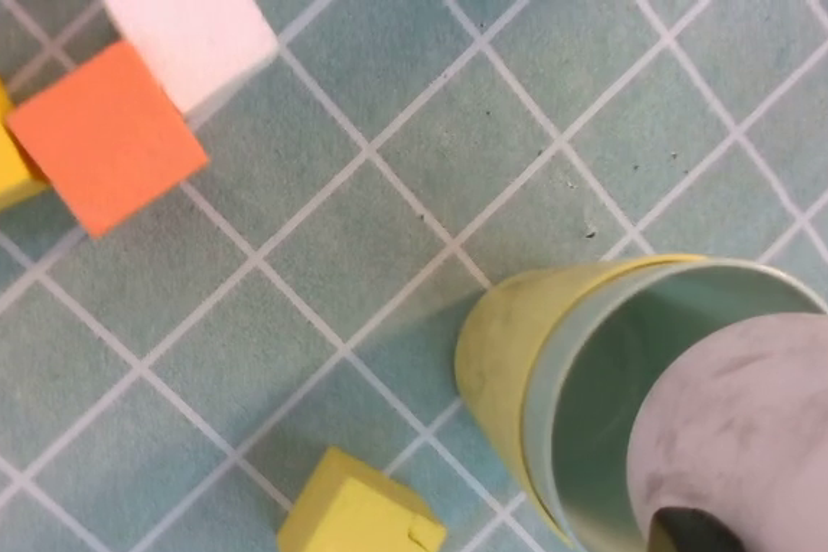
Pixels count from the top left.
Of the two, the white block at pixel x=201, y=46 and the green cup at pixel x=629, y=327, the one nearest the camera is the green cup.
